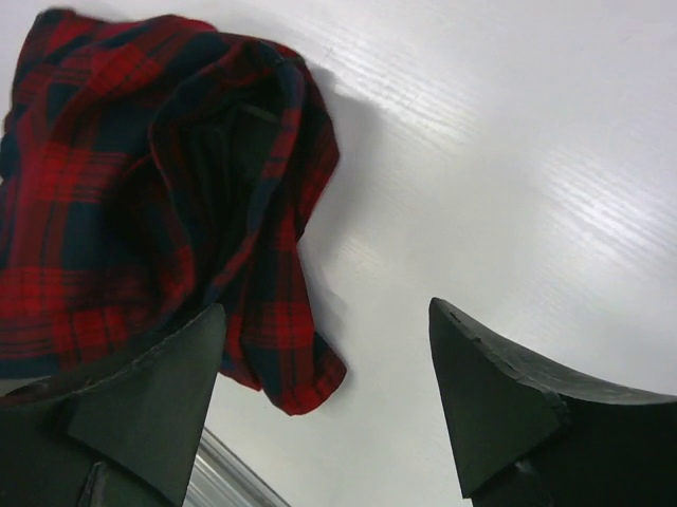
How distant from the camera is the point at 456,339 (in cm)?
11.4

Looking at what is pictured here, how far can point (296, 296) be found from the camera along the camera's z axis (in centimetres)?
34.6

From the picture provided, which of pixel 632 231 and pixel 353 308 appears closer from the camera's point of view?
pixel 632 231

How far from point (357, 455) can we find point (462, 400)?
316 millimetres

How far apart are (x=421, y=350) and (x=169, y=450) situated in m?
0.269

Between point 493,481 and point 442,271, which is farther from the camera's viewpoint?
point 442,271

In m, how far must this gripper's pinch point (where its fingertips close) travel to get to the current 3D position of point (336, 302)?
0.221

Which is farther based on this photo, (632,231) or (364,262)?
(364,262)

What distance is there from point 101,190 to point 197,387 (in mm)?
232

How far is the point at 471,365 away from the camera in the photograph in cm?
10.2

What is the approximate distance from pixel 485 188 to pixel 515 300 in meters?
0.086

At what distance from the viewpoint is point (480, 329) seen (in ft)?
0.367

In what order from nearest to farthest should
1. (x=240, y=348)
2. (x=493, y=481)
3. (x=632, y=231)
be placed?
(x=493, y=481)
(x=632, y=231)
(x=240, y=348)

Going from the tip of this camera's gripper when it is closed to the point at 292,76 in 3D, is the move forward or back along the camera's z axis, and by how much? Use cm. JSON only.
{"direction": "forward", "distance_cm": 13.7}

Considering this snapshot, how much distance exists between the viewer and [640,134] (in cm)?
26.5

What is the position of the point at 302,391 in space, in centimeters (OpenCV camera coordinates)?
(-3.3, 11.5, 35.6)

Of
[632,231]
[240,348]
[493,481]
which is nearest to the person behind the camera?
[493,481]

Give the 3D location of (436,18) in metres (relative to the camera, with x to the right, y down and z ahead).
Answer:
(0.069, -0.173, 0.300)

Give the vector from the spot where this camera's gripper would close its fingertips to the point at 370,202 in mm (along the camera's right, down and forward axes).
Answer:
(30, -63, 192)

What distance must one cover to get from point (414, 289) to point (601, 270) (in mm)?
133

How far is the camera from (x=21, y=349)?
296mm

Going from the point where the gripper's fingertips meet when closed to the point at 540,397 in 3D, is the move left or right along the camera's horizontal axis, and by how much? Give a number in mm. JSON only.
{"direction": "right", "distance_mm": 37}

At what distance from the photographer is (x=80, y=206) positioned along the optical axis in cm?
29.4

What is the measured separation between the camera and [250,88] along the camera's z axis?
1.044 feet

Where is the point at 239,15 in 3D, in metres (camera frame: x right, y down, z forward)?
(-0.088, -0.211, 0.361)

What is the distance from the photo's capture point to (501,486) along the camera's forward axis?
0.084 metres

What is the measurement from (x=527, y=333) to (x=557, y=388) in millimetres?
263
